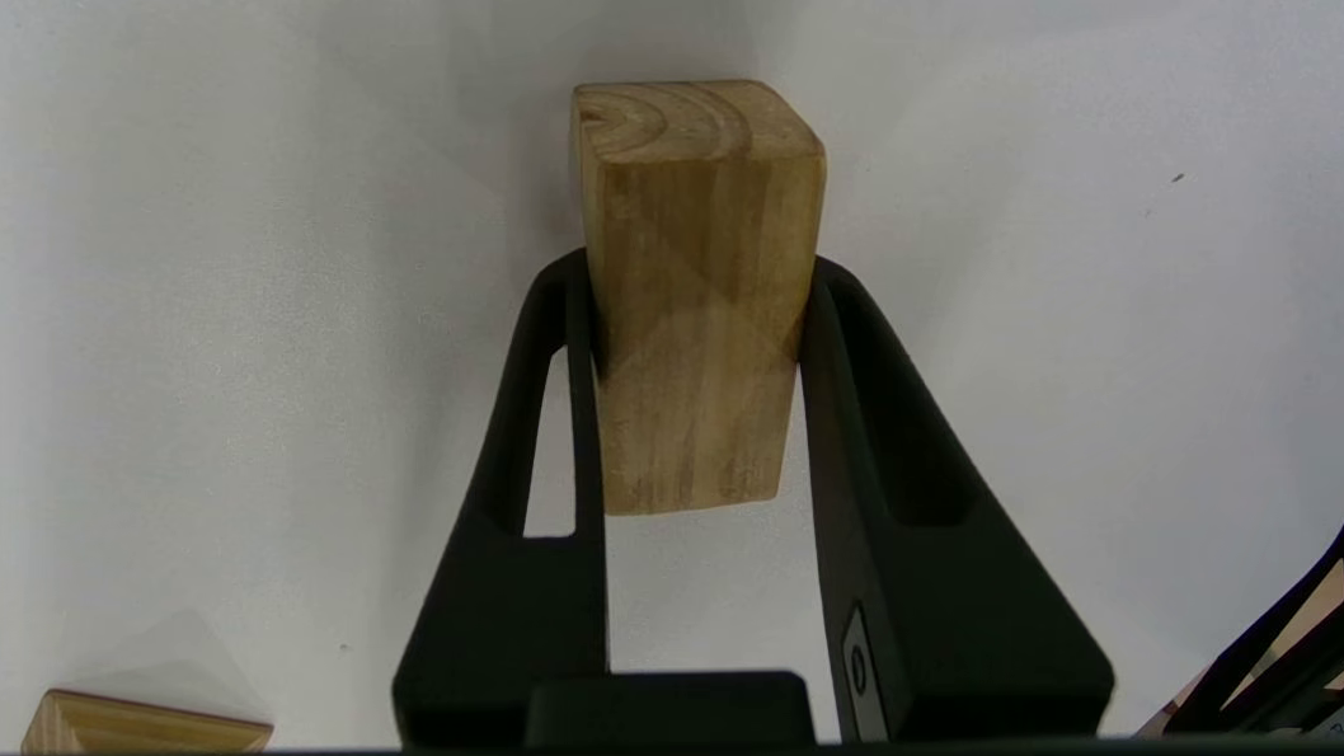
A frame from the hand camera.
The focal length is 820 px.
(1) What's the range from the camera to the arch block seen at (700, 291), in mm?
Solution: 102
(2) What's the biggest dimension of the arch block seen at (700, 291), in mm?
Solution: 62
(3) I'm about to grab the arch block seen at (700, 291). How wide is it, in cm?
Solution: 2.7
